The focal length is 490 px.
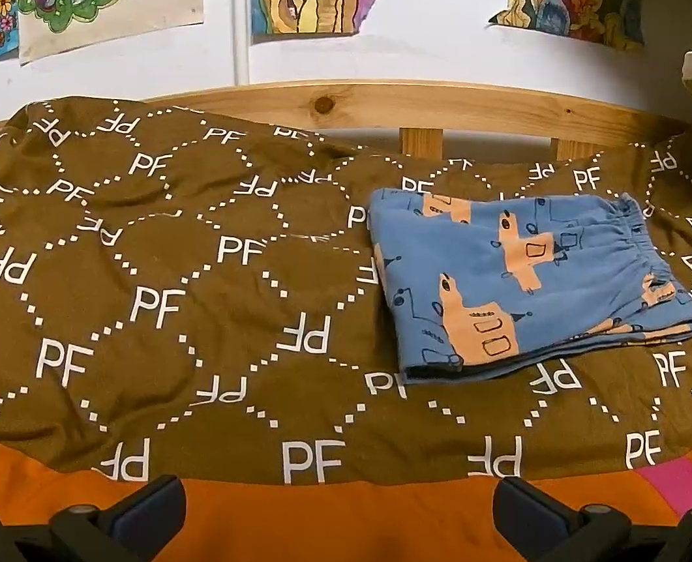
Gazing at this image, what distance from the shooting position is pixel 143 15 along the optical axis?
0.494 m

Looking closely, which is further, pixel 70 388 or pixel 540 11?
pixel 540 11

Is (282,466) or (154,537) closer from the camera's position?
(154,537)

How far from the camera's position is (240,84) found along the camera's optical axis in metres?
0.542

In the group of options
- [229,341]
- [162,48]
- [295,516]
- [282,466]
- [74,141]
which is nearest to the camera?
[295,516]

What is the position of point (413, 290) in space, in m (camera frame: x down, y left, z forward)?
(0.005, -0.040, 0.291)

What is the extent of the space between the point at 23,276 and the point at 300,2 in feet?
1.452

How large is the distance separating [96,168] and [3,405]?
0.734ft

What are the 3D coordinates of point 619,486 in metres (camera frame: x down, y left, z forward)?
(0.106, -0.151, 0.216)

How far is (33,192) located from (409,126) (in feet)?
1.241

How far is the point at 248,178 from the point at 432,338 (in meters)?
0.226

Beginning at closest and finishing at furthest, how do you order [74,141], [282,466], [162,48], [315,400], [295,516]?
[295,516] < [282,466] < [315,400] < [74,141] < [162,48]

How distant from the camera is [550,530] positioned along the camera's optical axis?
0.094 metres

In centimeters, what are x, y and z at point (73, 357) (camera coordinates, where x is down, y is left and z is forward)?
(3.8, 15.5, 24.1)

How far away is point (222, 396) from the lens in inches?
10.69

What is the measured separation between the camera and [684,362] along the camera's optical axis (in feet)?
0.901

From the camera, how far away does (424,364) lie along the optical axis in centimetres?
25.2

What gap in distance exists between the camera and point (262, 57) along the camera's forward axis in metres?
0.532

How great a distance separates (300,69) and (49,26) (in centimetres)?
34.1

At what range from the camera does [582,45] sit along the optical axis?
537 mm

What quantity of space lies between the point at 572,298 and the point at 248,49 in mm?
458

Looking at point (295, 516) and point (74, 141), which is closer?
point (295, 516)

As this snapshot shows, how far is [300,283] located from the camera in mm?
320
